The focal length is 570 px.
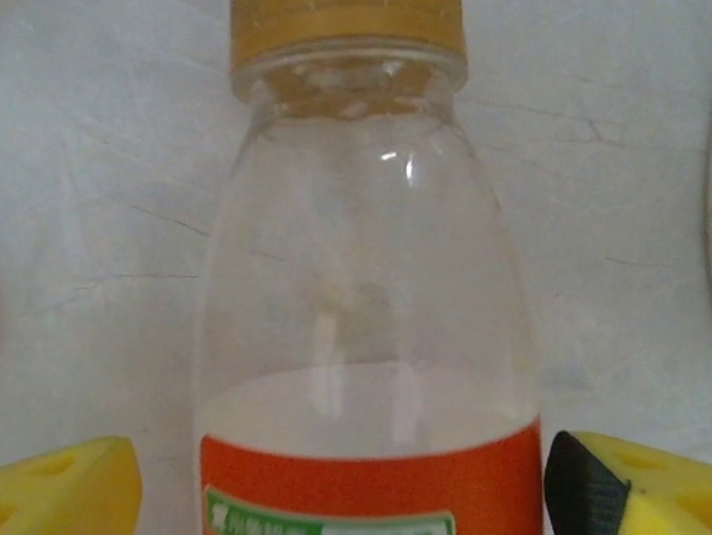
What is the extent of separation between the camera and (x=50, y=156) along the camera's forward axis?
111 millimetres

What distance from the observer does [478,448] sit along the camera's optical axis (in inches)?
3.00

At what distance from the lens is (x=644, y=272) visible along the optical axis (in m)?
0.143

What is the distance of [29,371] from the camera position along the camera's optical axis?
0.375 feet

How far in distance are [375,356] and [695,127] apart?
113 millimetres

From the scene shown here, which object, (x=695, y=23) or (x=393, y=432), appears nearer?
(x=393, y=432)

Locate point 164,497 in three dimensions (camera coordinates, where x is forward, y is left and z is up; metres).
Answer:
(0.123, 0.041, -0.050)

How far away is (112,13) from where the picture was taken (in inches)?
4.34

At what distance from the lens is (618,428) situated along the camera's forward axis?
14.6cm

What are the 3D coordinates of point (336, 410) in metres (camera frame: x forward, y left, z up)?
(0.076, 0.003, -0.019)

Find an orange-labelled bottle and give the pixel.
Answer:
(363, 306)

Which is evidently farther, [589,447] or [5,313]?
[5,313]

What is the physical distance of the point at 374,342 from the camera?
0.262ft

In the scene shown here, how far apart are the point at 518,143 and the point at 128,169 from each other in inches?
3.39

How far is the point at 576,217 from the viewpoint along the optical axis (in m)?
0.137

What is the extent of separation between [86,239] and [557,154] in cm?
10.6

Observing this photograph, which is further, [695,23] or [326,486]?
[695,23]

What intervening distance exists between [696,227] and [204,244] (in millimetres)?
120
